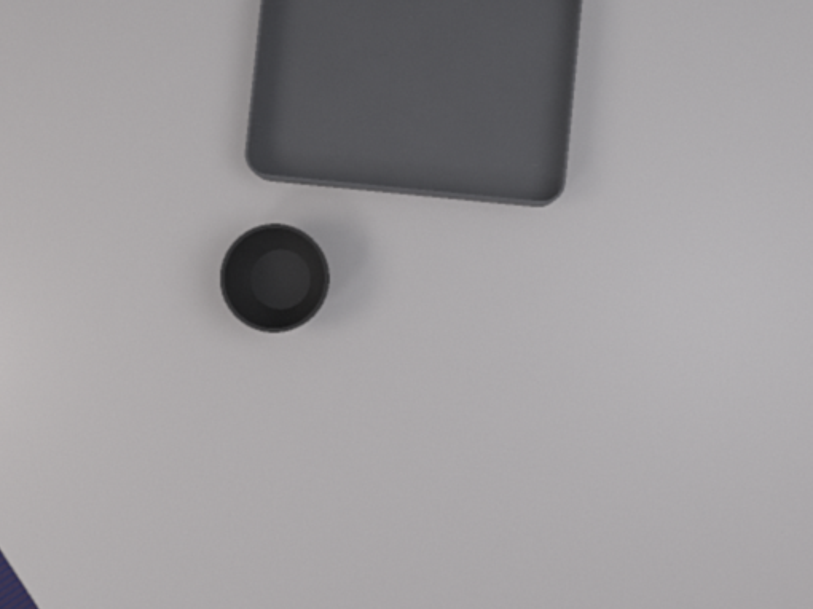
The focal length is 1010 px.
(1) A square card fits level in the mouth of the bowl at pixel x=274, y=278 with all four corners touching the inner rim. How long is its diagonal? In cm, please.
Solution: 9
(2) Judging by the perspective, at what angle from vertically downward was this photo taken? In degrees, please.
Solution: 1
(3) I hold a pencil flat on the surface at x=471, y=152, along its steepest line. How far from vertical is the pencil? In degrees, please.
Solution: 90
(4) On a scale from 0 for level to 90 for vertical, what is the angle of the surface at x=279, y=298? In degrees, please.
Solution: 0
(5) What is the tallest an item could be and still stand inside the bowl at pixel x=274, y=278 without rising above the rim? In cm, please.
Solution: 4
